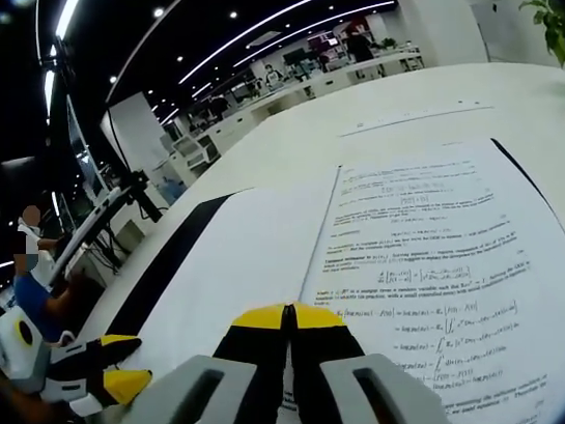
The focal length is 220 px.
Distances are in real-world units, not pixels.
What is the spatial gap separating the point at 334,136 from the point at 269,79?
573.0 centimetres

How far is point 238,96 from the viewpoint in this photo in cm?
502.7

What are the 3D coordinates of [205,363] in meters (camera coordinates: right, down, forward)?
(-0.024, 0.048, 0.054)

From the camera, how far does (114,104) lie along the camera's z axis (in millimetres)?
3215

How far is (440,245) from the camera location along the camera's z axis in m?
0.106

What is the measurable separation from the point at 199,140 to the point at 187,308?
3.236 m

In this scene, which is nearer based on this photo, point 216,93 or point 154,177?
point 154,177

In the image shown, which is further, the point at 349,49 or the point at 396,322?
the point at 349,49

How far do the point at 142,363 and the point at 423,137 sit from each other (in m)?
0.403

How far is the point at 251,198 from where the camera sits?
299 mm

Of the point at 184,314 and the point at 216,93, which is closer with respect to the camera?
the point at 184,314

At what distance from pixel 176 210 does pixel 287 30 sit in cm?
682.9

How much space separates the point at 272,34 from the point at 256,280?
21.914 feet

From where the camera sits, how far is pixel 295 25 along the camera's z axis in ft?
15.142

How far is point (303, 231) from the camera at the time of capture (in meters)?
0.184

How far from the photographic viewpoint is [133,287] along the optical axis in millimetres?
275

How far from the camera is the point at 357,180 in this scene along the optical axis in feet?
0.666

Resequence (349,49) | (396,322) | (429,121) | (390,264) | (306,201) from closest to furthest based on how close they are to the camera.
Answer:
(396,322) < (390,264) < (306,201) < (429,121) < (349,49)

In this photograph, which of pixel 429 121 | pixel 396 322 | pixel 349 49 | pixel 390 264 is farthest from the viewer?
pixel 349 49

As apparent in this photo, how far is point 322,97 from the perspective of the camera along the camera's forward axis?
79.1 centimetres

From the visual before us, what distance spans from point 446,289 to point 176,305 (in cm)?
22.5

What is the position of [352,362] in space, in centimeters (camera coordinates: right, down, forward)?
(2.3, 4.9, 5.6)

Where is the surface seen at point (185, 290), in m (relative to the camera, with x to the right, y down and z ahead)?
(-0.102, 0.083, 0.203)
